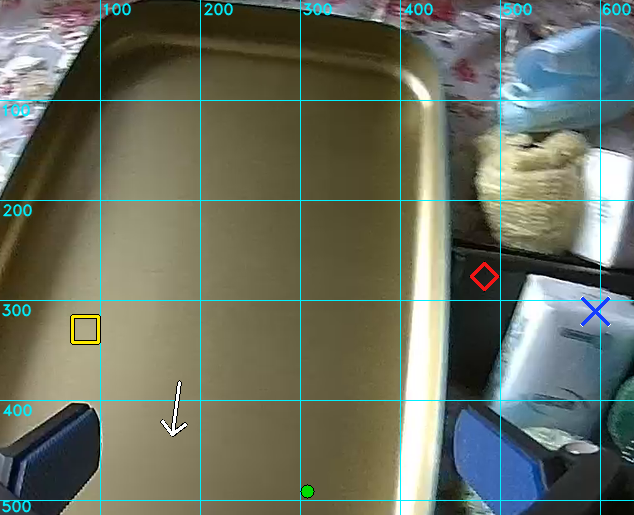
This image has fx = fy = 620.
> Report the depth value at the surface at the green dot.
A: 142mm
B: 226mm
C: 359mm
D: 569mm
B: 226mm
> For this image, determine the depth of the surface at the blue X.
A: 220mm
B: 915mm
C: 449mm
A: 220mm
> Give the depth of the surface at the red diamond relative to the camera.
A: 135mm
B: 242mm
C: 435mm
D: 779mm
B: 242mm
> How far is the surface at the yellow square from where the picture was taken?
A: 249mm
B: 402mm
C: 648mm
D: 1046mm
A: 249mm
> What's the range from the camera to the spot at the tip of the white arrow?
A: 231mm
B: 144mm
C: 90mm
A: 231mm
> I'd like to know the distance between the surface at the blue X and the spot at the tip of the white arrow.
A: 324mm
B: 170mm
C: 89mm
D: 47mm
B: 170mm
